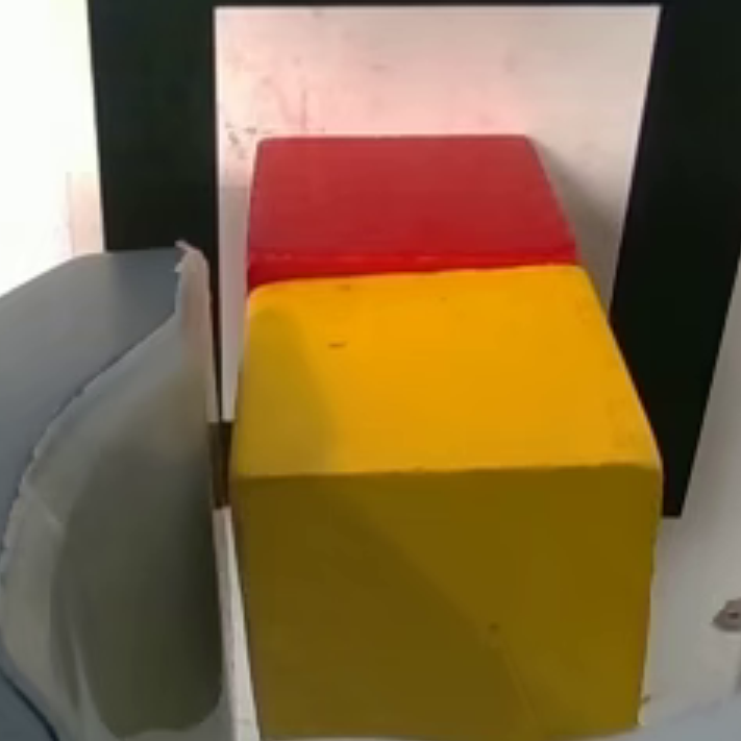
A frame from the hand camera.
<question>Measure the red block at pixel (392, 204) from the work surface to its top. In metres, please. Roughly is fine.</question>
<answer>0.04 m</answer>
